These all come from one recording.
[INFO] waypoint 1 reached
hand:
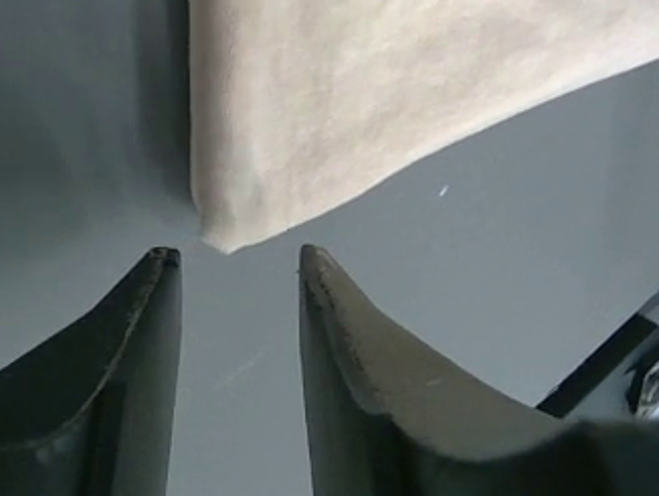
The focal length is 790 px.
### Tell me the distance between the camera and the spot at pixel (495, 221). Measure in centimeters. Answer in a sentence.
The spot at pixel (495, 221) is at a depth of 27.3 centimetres.

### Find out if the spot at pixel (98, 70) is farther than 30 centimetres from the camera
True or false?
False

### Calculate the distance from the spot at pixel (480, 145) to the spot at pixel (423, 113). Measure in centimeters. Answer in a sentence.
Taking depth into account, the spot at pixel (480, 145) and the spot at pixel (423, 113) are 6.4 centimetres apart.

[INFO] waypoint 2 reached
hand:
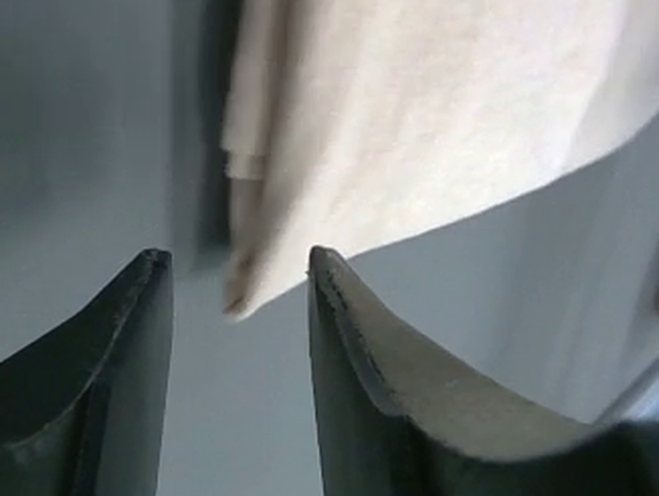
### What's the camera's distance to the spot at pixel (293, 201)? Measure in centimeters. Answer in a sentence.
Looking through the camera, the spot at pixel (293, 201) is about 16.8 centimetres away.

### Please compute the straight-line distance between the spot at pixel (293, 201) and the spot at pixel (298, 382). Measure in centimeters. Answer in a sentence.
Measured in 3D, the distance from the spot at pixel (293, 201) to the spot at pixel (298, 382) is 10.5 centimetres.

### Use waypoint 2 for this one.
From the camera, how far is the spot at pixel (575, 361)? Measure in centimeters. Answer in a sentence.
The spot at pixel (575, 361) has a depth from the camera of 50.0 centimetres.

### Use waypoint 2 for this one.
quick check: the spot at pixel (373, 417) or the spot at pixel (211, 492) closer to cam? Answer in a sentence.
Checking the spot at pixel (373, 417) against the spot at pixel (211, 492), the one with less depth is the spot at pixel (373, 417).

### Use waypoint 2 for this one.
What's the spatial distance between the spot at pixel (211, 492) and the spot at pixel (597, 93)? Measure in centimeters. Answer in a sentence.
Measured in 3D, the distance from the spot at pixel (211, 492) to the spot at pixel (597, 93) is 17.6 centimetres.

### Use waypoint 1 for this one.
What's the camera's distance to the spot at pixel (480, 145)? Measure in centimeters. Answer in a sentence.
The spot at pixel (480, 145) sits 23.9 centimetres from the camera.

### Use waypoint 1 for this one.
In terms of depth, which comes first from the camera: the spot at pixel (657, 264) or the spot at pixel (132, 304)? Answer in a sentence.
The spot at pixel (657, 264) and the spot at pixel (132, 304) differ in depth, and the closer of them is the spot at pixel (132, 304).

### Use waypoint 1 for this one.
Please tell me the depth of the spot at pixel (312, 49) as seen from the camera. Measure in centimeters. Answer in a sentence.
Measured from the camera, the spot at pixel (312, 49) is 14.7 centimetres away.

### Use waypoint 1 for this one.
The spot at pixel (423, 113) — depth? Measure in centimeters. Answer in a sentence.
The spot at pixel (423, 113) lies at roughly 18.0 centimetres from the camera.

